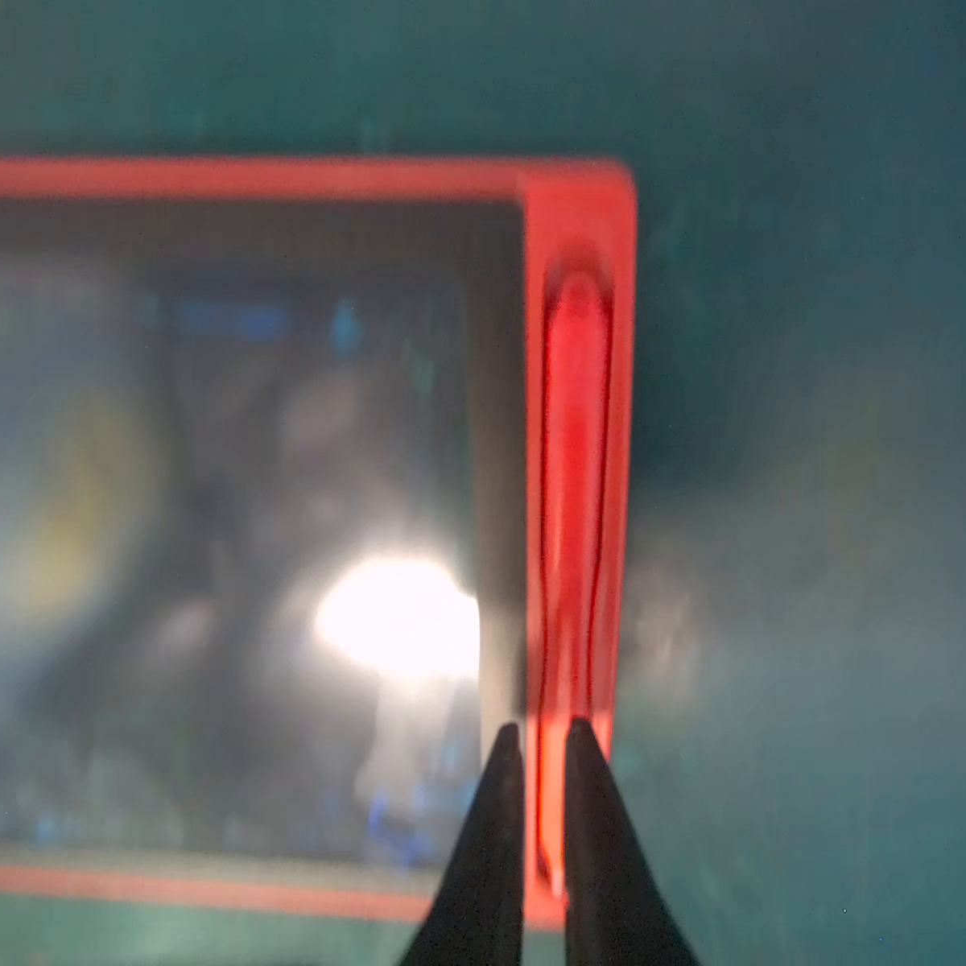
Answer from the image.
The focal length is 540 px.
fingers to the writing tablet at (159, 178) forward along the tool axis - 0.9 in
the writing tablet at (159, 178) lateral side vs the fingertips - left
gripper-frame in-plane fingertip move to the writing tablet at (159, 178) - 2.3 in left, then 3.4 in up
